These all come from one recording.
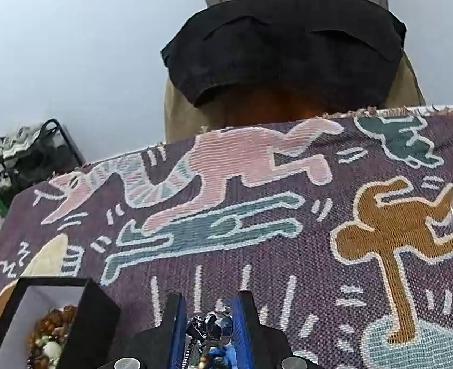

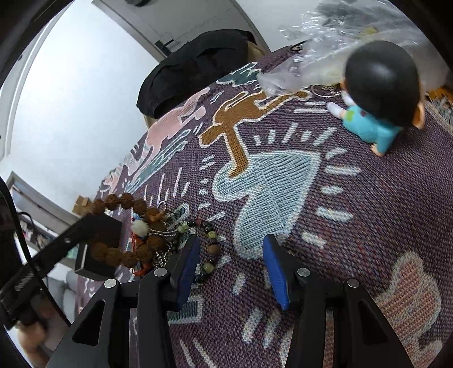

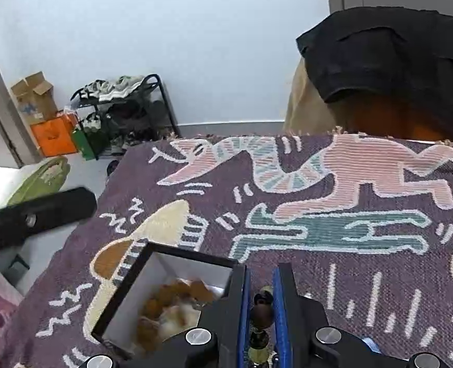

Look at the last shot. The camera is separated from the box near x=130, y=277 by 30 centimeters.
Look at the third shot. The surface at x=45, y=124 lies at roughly 228 centimeters from the camera.
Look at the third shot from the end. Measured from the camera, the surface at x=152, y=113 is 180 centimeters away.
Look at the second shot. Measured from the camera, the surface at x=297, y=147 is 15 centimeters away.
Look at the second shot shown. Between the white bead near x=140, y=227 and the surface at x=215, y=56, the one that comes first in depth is the white bead near x=140, y=227.
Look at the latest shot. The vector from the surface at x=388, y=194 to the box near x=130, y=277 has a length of 32 centimeters.
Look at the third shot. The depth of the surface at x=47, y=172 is 228 centimeters.
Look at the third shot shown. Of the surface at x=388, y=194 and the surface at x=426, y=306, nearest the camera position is the surface at x=426, y=306.
